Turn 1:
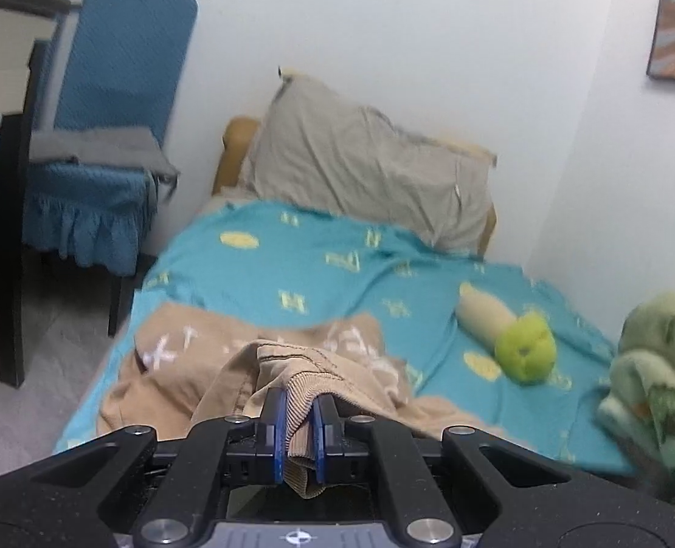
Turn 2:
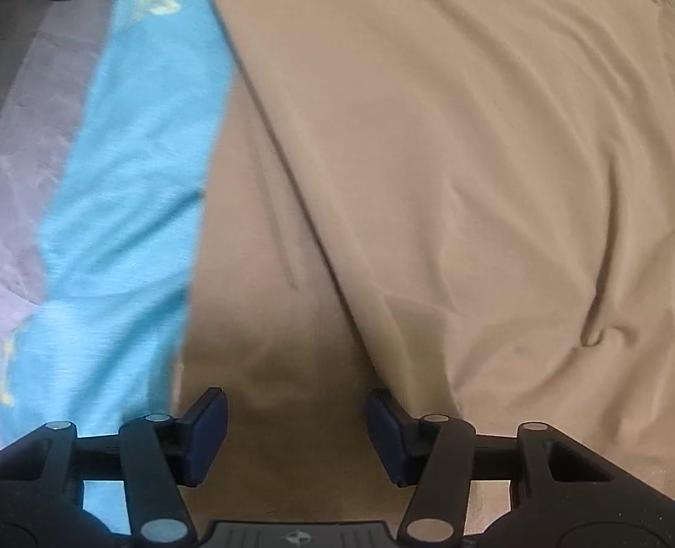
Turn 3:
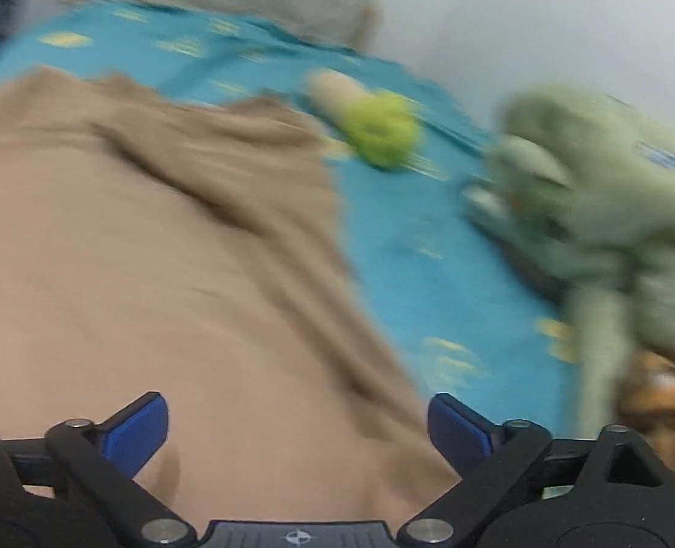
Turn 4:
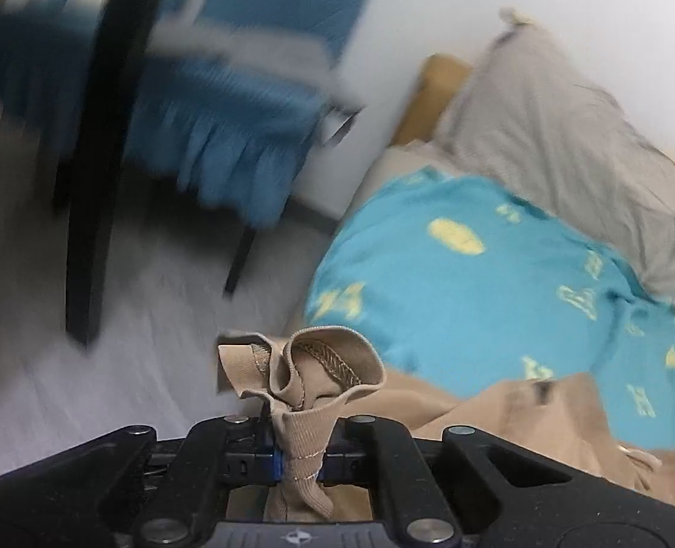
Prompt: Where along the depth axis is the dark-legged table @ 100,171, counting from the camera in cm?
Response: The depth is 48.1 centimetres.

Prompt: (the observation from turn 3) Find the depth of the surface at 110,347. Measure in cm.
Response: It's roughly 22.5 centimetres from the lens.

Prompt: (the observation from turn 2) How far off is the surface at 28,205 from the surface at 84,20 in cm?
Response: That's roughly 42.7 centimetres.

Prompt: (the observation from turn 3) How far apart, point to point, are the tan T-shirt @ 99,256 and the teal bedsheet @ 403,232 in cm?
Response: Roughly 28.9 centimetres in a straight line.

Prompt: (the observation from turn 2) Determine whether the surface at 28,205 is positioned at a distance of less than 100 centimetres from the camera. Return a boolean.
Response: true

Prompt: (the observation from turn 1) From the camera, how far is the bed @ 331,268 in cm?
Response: 79.4 centimetres from the camera.

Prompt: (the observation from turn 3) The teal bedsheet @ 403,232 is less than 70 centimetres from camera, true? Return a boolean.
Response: true

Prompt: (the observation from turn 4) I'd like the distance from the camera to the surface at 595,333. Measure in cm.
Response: It's roughly 45.7 centimetres from the lens.

